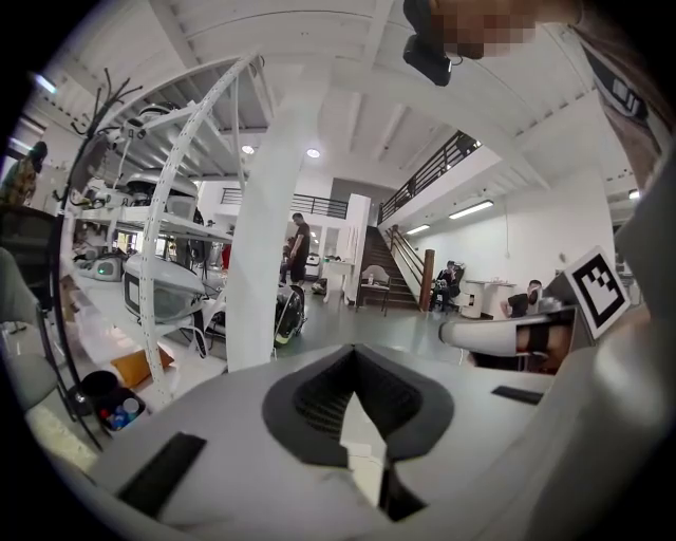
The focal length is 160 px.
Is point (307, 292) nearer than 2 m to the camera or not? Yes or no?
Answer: no
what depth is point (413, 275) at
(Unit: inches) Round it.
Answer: It's 133 in away.
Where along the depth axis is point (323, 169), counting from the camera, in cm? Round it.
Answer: Somewhere near 584 cm.
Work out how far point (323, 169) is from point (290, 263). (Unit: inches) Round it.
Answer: approx 199 in
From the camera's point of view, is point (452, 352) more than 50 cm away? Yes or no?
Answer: yes
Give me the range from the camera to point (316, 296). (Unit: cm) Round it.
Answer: I'd estimate 288 cm.
